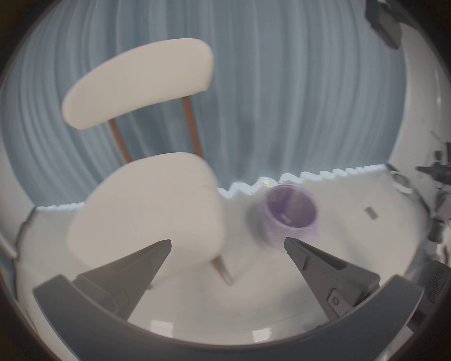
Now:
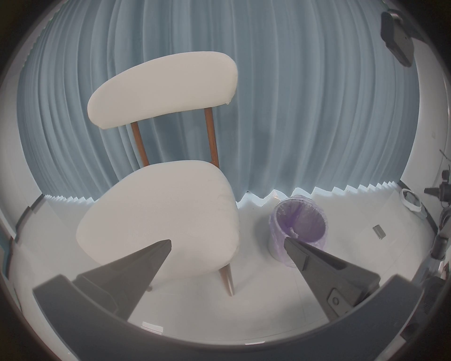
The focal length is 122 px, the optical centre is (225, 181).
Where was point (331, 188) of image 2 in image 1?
[319, 171]
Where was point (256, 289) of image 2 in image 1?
[253, 277]
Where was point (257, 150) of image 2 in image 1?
[242, 137]
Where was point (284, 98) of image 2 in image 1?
[267, 83]
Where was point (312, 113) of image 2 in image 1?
[296, 97]
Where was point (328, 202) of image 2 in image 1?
[317, 186]
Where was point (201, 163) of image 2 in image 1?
[184, 155]
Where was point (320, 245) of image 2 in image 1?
[313, 229]
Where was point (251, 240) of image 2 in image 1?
[243, 229]
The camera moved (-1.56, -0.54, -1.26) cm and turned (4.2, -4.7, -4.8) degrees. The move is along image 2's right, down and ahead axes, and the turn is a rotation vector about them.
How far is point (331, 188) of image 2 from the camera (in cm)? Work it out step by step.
In image 1: (319, 171)
Lens distortion: too large to triangulate
Depth by eye ≈ 81.3 cm
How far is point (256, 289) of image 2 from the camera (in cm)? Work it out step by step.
In image 1: (253, 277)
Lens distortion: too large to triangulate
Depth by eye ≈ 40.0 cm
